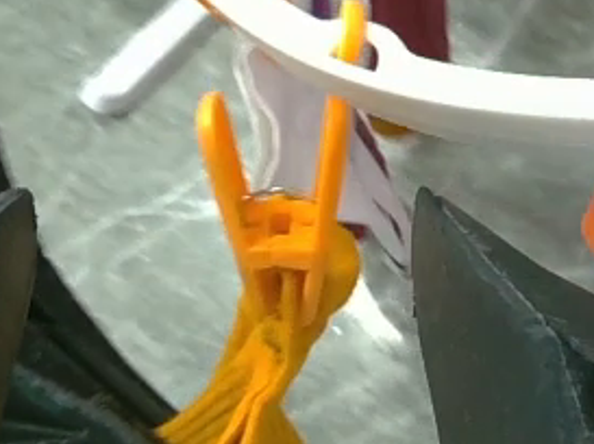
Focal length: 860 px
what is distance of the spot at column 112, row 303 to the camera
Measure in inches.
Relative to the camera, the spot at column 112, row 303 sits at a depth of 23.1 inches.
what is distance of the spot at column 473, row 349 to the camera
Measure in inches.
Relative to the camera, the spot at column 473, row 349 sits at a depth of 4.3 inches.
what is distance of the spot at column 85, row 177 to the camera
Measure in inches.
Relative to the camera, the spot at column 85, row 177 sits at a depth of 24.7 inches.
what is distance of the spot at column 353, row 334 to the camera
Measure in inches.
Relative to the camera, the spot at column 353, row 334 sits at a depth of 21.4 inches.
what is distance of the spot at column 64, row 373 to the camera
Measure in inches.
Relative to the camera, the spot at column 64, row 373 sits at a depth of 8.9 inches.
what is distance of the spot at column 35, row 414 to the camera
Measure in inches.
Relative to the camera, the spot at column 35, row 414 sits at a depth of 8.9 inches.
